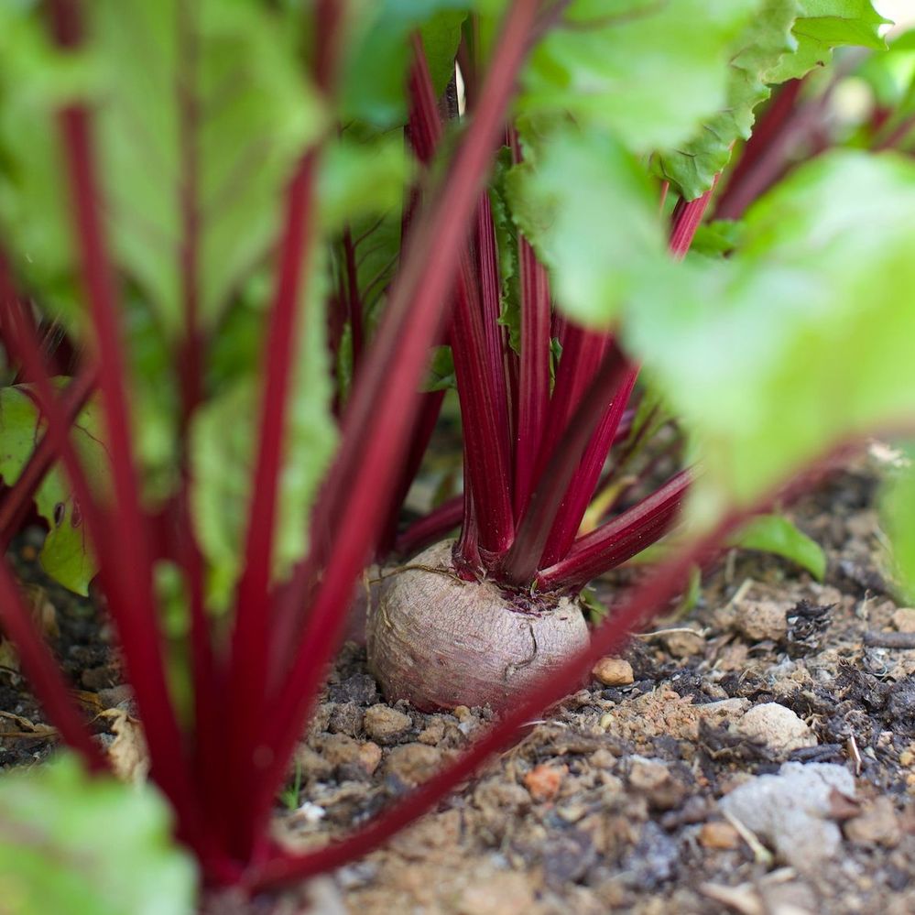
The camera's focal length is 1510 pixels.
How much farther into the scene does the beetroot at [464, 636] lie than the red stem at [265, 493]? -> ~13.6 cm
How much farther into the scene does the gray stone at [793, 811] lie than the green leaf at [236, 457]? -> ~6.1 cm
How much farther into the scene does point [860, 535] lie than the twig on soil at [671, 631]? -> ~9.5 cm
